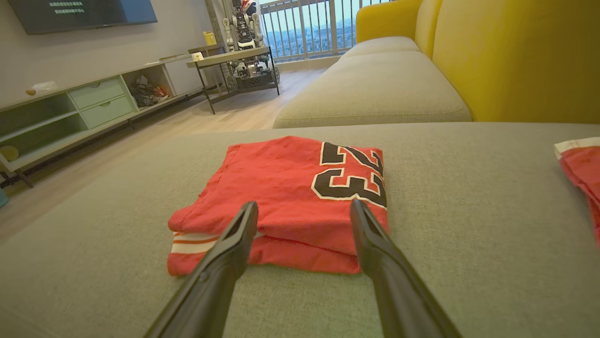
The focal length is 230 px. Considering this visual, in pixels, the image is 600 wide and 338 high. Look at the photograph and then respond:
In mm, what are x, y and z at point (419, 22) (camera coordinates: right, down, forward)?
(1046, -1460, 1983)

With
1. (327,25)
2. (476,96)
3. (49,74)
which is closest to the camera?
(476,96)

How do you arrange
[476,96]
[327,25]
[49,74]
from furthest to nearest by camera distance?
[327,25], [49,74], [476,96]

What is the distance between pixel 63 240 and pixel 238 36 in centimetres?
304.0

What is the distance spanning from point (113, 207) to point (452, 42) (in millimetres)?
1183

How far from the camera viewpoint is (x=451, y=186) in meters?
0.248

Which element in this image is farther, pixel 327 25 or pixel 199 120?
pixel 327 25

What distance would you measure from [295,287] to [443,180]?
20.0 centimetres

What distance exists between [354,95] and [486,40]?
13.32 inches

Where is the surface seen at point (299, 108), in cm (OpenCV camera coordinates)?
(-0.4, -24.5, 70.9)

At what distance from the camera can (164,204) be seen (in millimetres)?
316

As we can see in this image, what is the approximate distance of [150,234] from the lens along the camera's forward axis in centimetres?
27.4

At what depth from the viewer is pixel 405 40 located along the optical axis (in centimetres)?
196.8

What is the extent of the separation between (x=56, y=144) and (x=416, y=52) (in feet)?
8.196

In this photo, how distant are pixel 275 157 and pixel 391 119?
441 mm

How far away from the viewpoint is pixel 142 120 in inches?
95.57

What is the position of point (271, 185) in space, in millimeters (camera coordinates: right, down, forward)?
(-30, -3, 237)

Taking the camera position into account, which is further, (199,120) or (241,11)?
(241,11)

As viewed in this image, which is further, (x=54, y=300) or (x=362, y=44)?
(x=362, y=44)

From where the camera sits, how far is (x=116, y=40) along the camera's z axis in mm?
2142

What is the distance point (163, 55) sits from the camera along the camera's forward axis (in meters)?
2.592

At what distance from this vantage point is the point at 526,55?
422 mm

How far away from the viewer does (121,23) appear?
2118mm
